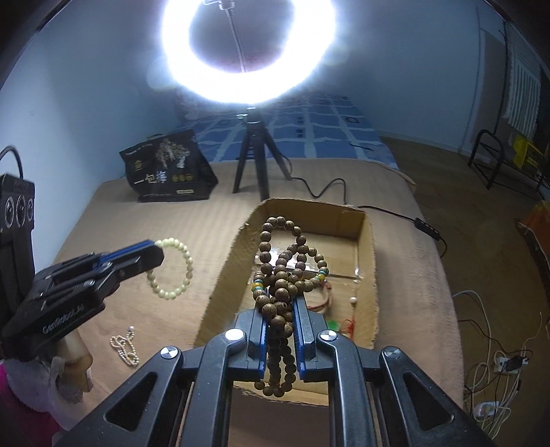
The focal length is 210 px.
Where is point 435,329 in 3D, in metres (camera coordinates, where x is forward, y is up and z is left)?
(0.222, -0.132, -0.230)

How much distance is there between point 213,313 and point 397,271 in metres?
0.28

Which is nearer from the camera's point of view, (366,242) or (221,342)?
(221,342)

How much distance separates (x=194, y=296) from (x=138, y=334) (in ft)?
0.38

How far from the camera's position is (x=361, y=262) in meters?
0.29

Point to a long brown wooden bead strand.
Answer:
(282, 272)

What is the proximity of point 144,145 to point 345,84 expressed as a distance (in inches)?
56.58

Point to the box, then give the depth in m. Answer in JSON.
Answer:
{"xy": [227, 265], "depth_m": 0.258}

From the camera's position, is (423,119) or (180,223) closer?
(180,223)

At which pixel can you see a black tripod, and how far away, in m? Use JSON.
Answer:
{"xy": [261, 154], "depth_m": 0.350}

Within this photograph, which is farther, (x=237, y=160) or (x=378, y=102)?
(x=378, y=102)

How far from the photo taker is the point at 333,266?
0.30m

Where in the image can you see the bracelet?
[174, 268]

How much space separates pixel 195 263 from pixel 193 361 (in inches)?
11.55

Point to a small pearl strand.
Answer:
[124, 349]

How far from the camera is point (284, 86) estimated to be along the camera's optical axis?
250mm

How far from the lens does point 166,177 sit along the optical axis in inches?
17.11

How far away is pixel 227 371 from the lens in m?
0.06

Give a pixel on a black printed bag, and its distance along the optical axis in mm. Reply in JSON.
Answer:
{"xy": [168, 172], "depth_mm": 427}

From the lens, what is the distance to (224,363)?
6.2 centimetres

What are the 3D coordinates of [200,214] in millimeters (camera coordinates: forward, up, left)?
(423, 51, 159)

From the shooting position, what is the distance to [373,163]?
50.6 cm

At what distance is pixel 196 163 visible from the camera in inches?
15.91
